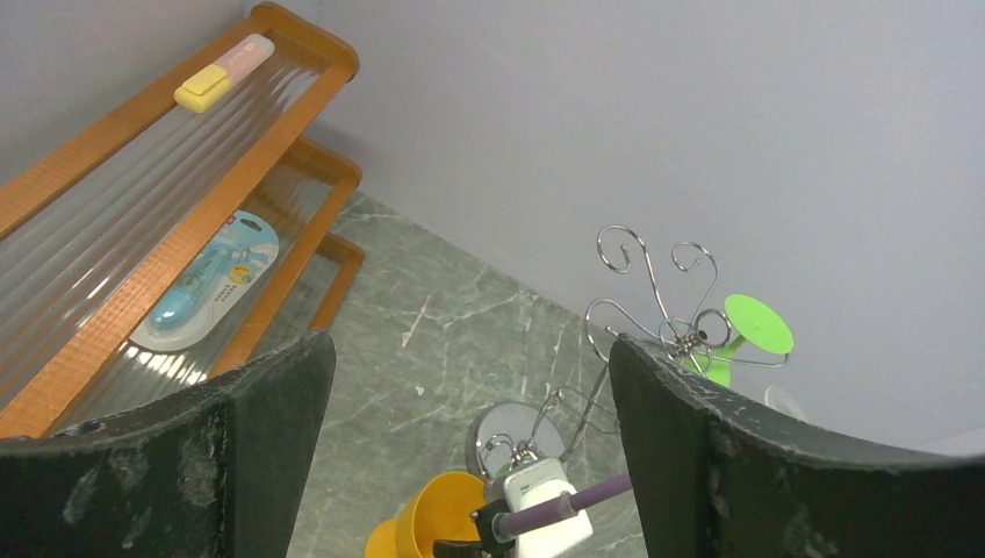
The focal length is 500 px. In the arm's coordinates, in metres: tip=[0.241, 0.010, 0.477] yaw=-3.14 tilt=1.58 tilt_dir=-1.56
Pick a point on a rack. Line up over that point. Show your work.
Rack: at (165, 167)
Going straight down, the gripper lands: below the picture
Offset right in the picture ≈ -0.159 m
Offset up in the picture ≈ 0.199 m
Picture right, in the arm's axes = (cos(yaw), sin(yaw)) = (cos(-3.14), sin(-3.14)) = (-1.000, -0.002)
Picture up, in the arm's axes = (-sin(yaw), cos(yaw)) = (0.002, -1.000)
Move = offset right * picture right + offset up * picture up = -0.159 * (-1.000, -0.002) + 0.199 * (0.002, -1.000) = (0.159, -0.199) m
New position = tip + move = (0.241, 0.010) + (0.159, -0.199) = (0.400, -0.189) m
Length of the move = sqrt(0.159^2 + (-0.199)^2) = 0.255 m
Lined up before moving (within 0.02 m)? 0.255 >= 0.02, so no
